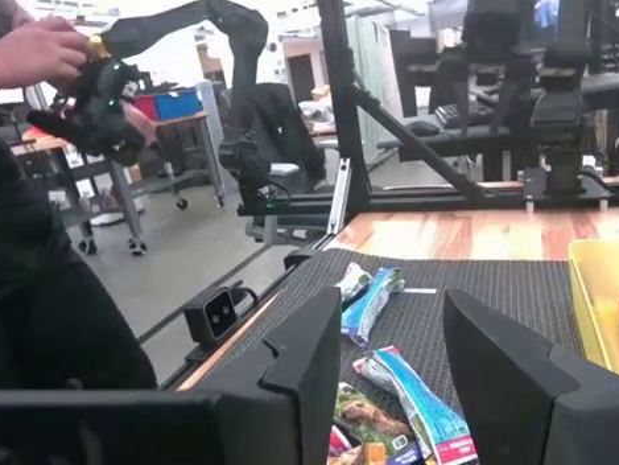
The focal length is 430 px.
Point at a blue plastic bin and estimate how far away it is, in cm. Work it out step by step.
Location: (180, 103)
Edge pixels: (157, 108), (198, 100)
Apparent size = sqrt((198 - 157)^2 + (108 - 100)^2) = 42 px
Physical size: about 33.0 cm
Distance from the camera = focal length * physical size / apparent size = 430 * 33.0 / 42 = 337.9 cm
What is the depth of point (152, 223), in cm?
397.1
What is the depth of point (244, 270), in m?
2.67
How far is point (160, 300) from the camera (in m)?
2.44
